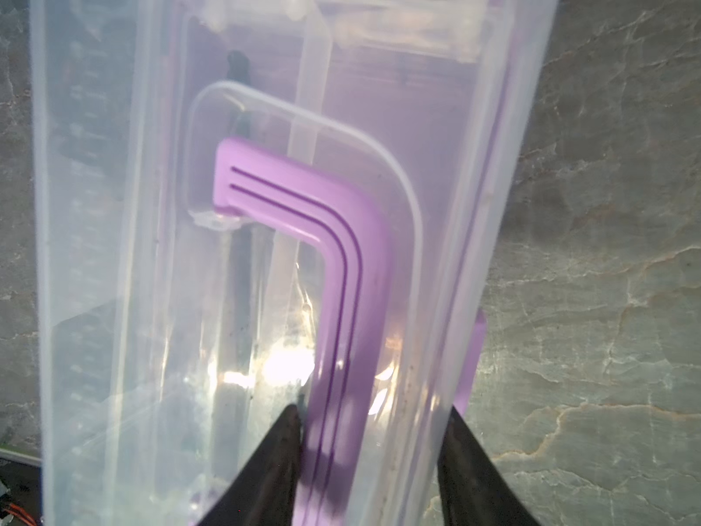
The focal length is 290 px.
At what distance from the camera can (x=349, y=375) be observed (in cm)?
8.7

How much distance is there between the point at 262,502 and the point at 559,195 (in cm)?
19.5

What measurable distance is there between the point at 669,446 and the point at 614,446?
3.0 centimetres

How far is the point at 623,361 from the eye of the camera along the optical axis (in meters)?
0.17

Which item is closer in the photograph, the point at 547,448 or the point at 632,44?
the point at 632,44

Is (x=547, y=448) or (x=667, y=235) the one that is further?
(x=547, y=448)

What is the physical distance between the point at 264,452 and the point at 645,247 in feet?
0.71

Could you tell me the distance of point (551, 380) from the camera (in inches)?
7.27

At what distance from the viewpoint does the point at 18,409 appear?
31.5cm

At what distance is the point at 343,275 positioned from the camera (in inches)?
3.33

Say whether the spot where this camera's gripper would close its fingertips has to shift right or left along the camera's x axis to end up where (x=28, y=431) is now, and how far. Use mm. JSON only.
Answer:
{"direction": "left", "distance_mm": 329}

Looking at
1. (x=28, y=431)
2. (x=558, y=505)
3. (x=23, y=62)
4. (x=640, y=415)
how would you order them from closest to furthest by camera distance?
(x=640, y=415)
(x=558, y=505)
(x=23, y=62)
(x=28, y=431)

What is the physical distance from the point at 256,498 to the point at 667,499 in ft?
0.87

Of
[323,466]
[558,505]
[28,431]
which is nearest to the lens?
[323,466]

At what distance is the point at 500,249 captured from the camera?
0.18 metres

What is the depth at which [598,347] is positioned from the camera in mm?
175

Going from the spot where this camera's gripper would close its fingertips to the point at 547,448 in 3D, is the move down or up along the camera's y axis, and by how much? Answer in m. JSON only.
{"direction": "down", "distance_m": 0.066}

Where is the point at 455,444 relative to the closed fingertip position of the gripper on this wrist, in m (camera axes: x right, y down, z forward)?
(0.022, -0.006, -0.021)

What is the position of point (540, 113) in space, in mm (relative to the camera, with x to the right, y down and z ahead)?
(110, -80, 163)

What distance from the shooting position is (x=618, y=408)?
0.18m

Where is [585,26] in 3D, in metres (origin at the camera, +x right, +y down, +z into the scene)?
(0.128, -0.120, 0.152)

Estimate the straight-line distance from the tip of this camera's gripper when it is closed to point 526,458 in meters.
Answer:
0.17

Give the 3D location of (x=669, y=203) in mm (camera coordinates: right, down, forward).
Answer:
(178, -31, 155)

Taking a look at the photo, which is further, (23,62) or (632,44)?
(23,62)

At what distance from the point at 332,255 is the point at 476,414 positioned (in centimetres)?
17.8

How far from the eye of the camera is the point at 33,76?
0.24 m
